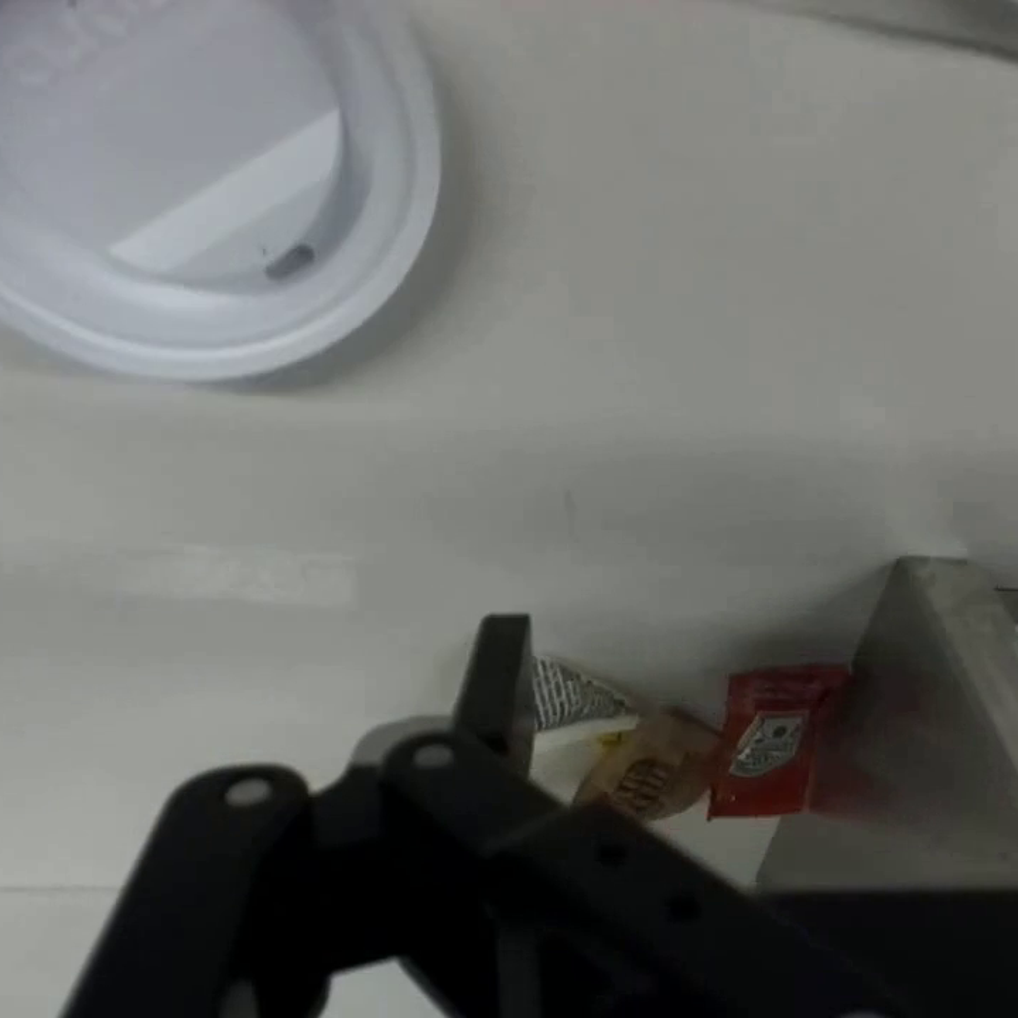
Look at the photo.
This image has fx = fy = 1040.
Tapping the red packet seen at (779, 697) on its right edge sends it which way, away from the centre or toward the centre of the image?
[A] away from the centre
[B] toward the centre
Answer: B
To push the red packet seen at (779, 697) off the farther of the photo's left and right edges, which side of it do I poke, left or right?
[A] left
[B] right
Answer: B
